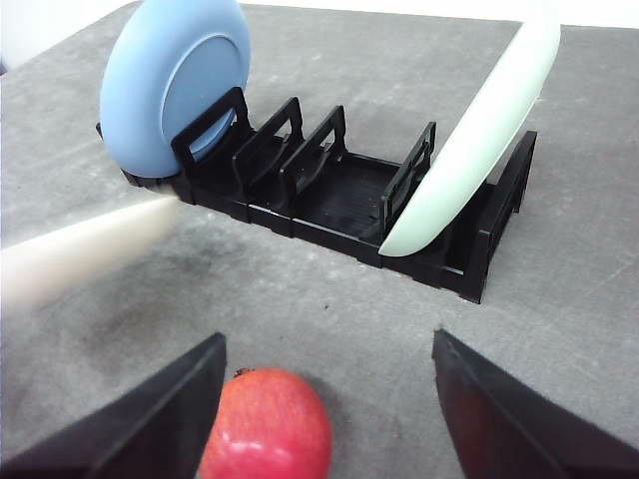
1. Give me the range from the camera to the pale green plate @ (469, 141). [mm] Just the number.
236
2. Give me the range from the camera to the blue plate @ (171, 85). [mm] Just the number.
384
3. Give me the range from the camera to pixel (231, 56). [mm] Just the number.
449
